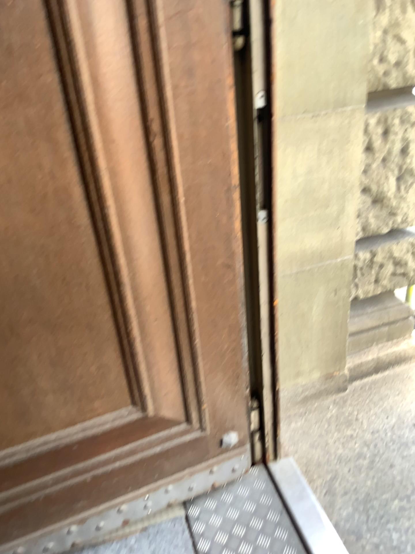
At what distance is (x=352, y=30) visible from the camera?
1281mm

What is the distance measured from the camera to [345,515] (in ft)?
4.72

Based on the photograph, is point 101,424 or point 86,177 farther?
point 101,424

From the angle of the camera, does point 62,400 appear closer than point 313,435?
Yes

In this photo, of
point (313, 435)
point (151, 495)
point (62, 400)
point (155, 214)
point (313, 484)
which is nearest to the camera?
point (155, 214)

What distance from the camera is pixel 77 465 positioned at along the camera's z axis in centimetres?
129

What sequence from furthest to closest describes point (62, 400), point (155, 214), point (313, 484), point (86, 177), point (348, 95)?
point (313, 484) > point (348, 95) > point (62, 400) > point (155, 214) > point (86, 177)

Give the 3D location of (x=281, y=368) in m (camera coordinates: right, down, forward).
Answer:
(0.28, 0.35, 1.73)

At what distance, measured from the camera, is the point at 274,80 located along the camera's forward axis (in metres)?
1.04

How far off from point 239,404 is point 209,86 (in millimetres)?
939

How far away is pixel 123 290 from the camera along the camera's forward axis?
1.11 m

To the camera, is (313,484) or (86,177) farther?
(313,484)

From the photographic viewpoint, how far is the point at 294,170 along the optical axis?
55.2 inches

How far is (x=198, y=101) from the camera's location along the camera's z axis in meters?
1.01

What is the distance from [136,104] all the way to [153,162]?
0.42ft

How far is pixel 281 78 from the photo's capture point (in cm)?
124

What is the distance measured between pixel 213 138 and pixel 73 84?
1.08 feet

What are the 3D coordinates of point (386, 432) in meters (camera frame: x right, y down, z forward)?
(0.67, 0.59, 1.71)

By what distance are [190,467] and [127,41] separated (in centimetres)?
122

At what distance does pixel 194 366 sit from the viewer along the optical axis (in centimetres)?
130

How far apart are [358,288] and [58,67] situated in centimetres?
136

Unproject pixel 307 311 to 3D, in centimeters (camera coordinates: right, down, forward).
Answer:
(36, 13, 166)

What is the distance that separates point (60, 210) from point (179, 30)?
443mm
